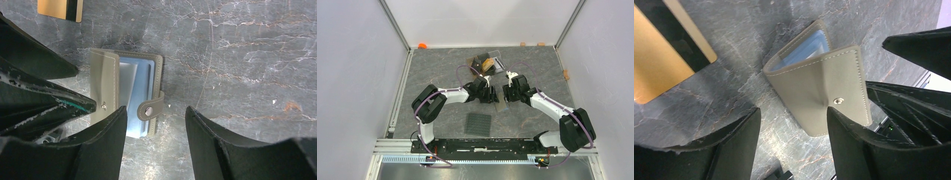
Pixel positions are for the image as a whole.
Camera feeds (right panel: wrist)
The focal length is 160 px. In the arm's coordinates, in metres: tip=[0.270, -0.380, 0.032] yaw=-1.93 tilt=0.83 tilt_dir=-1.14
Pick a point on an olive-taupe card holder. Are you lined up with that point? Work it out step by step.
Olive-taupe card holder: at (820, 88)
Spot straight below the gripper: (785, 106)
Offset right in the image ~ 0.016 m
Offset up in the image ~ 0.023 m
Image right, in the arm's axes = (cos(yaw), sin(yaw)) = (cos(-1.93), sin(-1.93)) = (-0.352, -0.936)
Image up, in the arm's axes = (-sin(yaw), cos(yaw)) = (0.936, -0.352)
Move = offset right * image right + offset up * image up = 0.016 * (-0.352, -0.936) + 0.023 * (0.936, -0.352) = (0.016, -0.023) m
Target = tip + move = (0.270, -0.380) + (0.016, -0.023) = (0.286, -0.403) m
Distance to move = sqrt(0.016**2 + (-0.023)**2) = 0.028 m
Lined up (within 0.02 m)? 0.028 >= 0.02, so no
